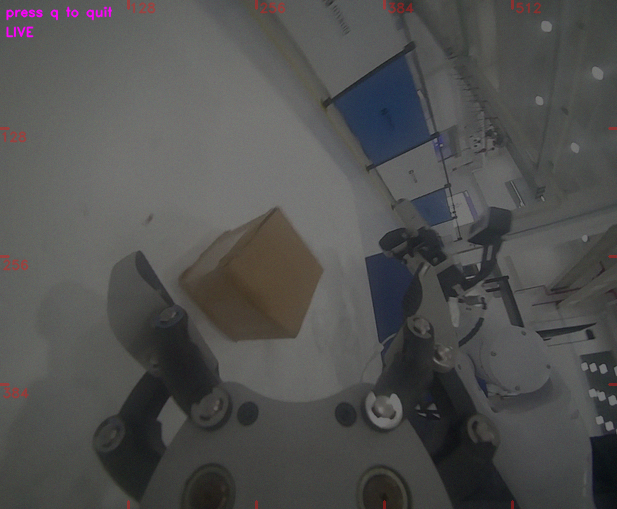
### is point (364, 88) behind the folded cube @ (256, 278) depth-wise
yep

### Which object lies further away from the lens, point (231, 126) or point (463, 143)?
point (463, 143)

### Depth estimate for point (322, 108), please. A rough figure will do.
~3.0 meters

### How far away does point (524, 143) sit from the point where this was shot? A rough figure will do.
~5.0 meters

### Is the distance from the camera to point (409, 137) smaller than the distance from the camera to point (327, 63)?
nope

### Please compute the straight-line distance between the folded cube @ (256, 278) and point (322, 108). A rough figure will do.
~3.4 meters

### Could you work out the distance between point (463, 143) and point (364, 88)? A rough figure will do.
~4.7 meters

